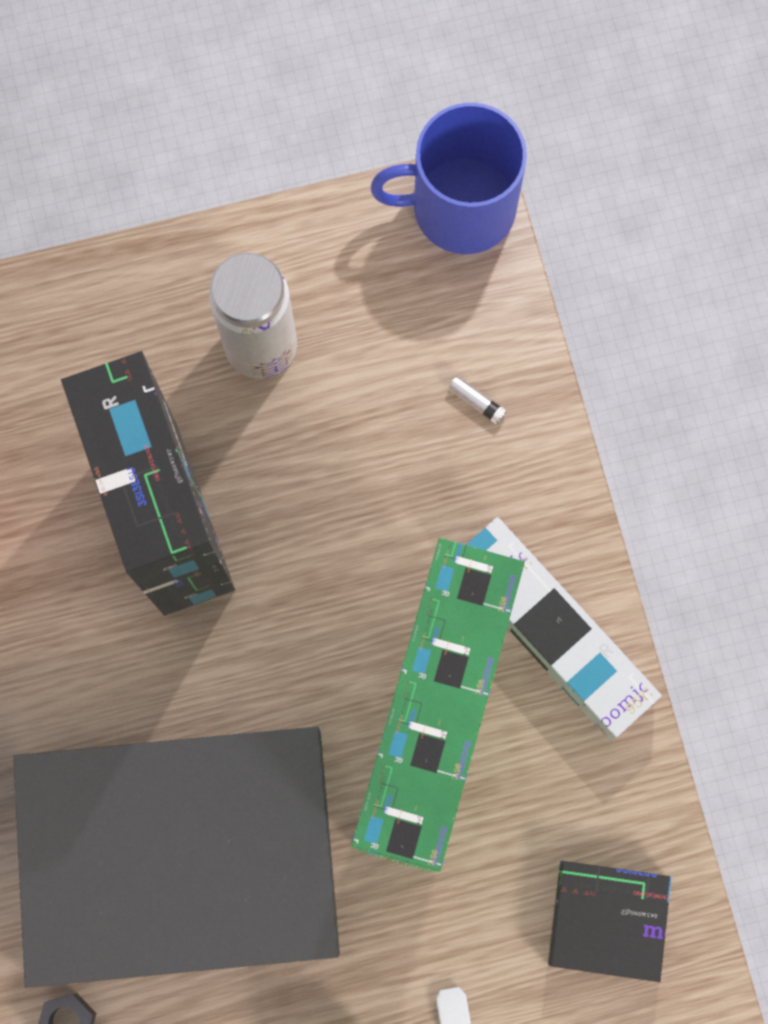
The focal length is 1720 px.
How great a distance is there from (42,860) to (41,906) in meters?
0.034

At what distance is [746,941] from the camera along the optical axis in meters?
2.221

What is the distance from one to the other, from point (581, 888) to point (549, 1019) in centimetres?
10.6

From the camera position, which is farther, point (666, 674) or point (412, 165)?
point (666, 674)

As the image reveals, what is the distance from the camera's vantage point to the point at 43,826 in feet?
4.275

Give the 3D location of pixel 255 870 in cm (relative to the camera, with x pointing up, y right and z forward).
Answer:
(-26.9, -9.7, 129.6)

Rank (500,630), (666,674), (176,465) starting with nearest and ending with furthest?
(500,630) → (176,465) → (666,674)

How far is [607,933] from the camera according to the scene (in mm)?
1317

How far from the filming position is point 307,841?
51.19 inches

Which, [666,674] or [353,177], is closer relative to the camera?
[353,177]

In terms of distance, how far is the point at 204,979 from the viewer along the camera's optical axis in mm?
1337

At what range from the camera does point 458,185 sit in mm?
1466

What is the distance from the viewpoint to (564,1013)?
133.2 centimetres

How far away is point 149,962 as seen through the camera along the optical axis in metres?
1.283

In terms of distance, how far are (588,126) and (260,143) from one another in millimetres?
466

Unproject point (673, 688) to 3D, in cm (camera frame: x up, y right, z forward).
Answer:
(-23.4, 38.4, 228.7)

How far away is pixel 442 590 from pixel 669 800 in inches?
15.76
